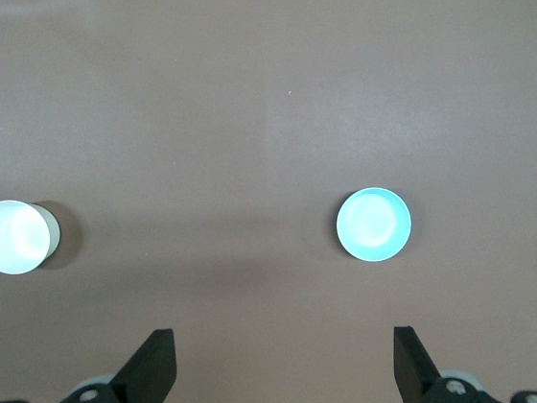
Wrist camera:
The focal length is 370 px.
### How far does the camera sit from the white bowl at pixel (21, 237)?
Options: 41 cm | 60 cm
60 cm

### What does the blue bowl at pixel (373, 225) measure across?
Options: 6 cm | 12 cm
12 cm

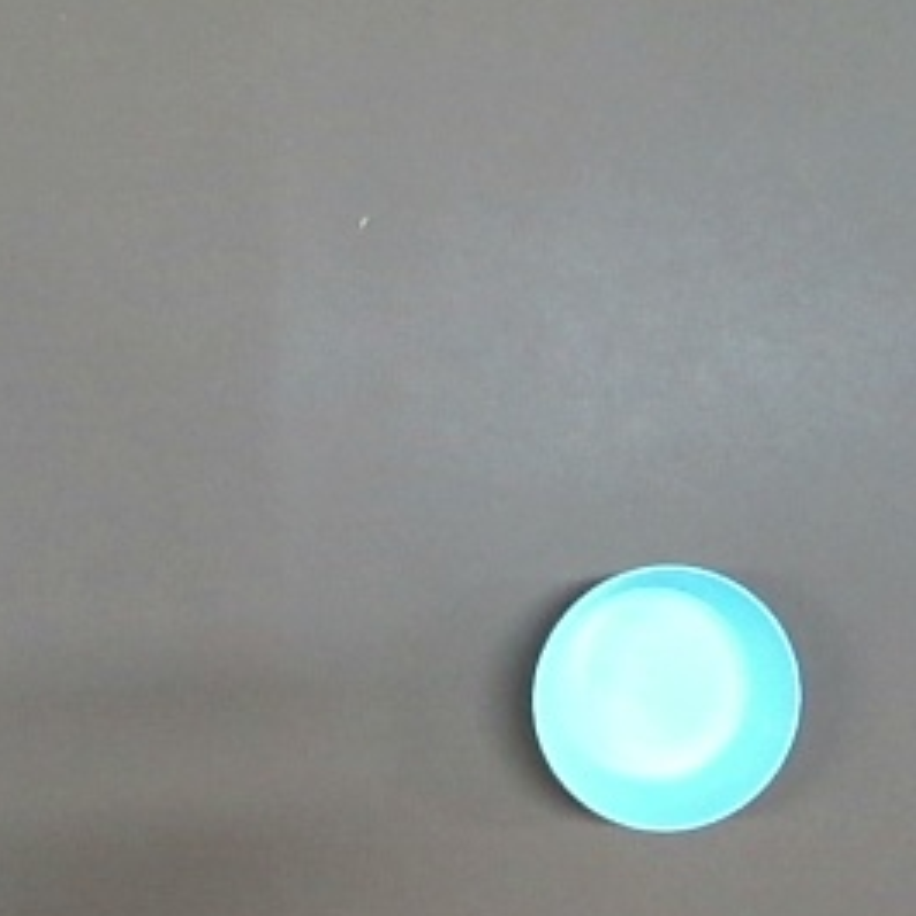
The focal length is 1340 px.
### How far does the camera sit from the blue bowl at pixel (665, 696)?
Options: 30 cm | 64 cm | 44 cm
64 cm

